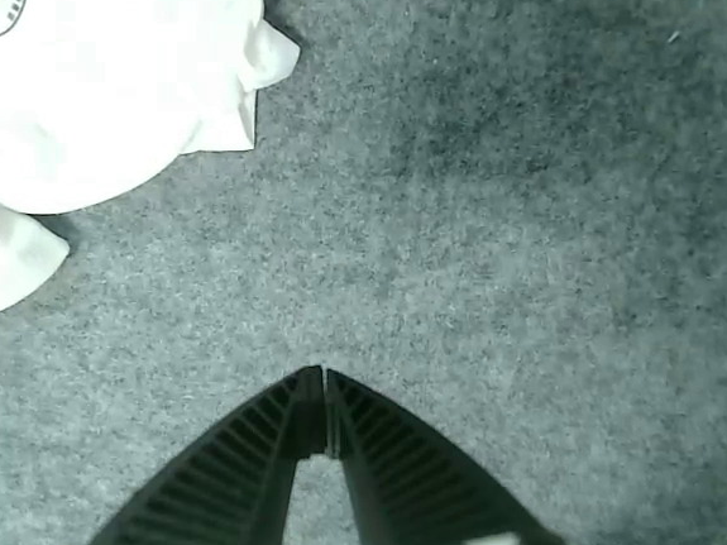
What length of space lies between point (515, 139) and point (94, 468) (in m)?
0.21

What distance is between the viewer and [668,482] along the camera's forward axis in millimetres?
222

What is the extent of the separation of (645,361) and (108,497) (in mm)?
220

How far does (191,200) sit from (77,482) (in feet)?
0.43

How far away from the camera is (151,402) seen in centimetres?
22.1

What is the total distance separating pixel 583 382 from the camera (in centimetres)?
21.3

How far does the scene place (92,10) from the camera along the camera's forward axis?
155 millimetres

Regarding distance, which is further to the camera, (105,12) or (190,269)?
(190,269)

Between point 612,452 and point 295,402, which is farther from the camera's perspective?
point 612,452

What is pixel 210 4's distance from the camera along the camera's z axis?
0.513 feet

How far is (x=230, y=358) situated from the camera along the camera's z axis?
214 mm

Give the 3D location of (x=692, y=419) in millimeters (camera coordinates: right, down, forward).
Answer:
(124, 55, 217)

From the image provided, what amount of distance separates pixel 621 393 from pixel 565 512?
0.05m

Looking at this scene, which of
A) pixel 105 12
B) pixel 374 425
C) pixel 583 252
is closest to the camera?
pixel 374 425

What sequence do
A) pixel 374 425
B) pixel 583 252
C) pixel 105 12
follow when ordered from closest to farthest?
1. pixel 374 425
2. pixel 105 12
3. pixel 583 252

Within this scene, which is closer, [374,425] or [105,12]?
[374,425]

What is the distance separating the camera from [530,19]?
0.578 feet

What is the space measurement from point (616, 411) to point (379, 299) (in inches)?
3.93

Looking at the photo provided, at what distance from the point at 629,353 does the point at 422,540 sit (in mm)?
156

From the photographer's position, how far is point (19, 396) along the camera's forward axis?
221mm

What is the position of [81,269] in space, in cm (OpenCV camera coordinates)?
(-10.1, -0.1, 20.4)

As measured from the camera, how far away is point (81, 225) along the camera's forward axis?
7.85 inches

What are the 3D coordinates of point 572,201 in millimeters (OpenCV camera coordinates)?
(70, -24, 194)
